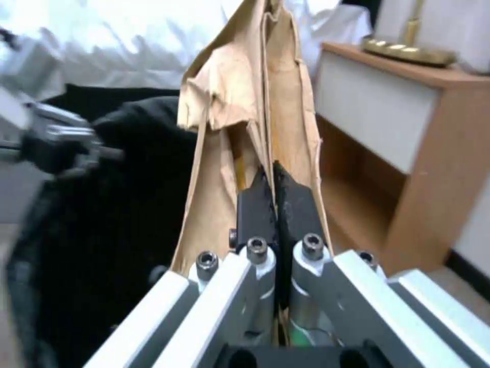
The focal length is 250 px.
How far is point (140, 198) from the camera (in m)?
0.339
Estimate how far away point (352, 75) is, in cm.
68.3
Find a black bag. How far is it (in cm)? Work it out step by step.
Position in the image: (99, 229)
Endpoints: (44, 183), (150, 271)
Apparent size = sqrt((150 - 44)**2 + (271 - 183)**2) = 138 px
True size ~ 16.4 cm
Distance from the camera = focal length * true size / apparent size = 250 * 16.4 / 138 = 29.7 cm
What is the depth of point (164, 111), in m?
0.311
